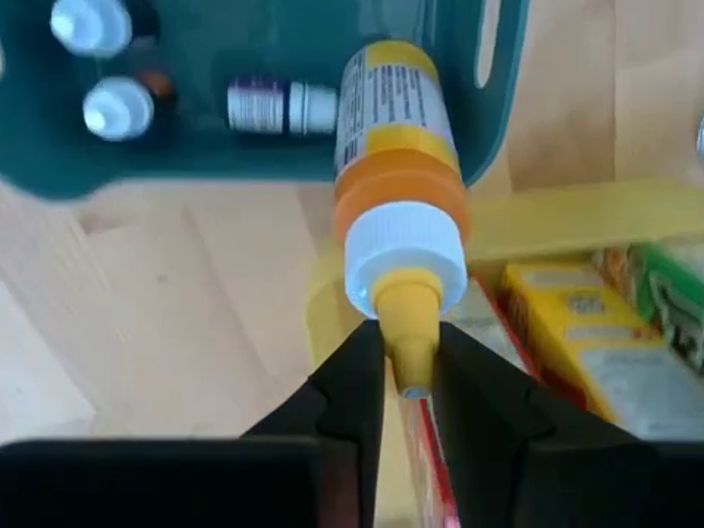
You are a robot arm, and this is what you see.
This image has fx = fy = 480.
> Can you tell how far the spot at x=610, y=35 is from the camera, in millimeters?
Maybe 185 mm.
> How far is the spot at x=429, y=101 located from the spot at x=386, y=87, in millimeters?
Roughly 13 mm.
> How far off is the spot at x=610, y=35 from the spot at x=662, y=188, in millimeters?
Estimated: 65 mm.
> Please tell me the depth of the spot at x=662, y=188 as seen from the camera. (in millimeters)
The depth is 193 mm.
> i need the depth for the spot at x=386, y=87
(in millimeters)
Somewhere near 133 mm.
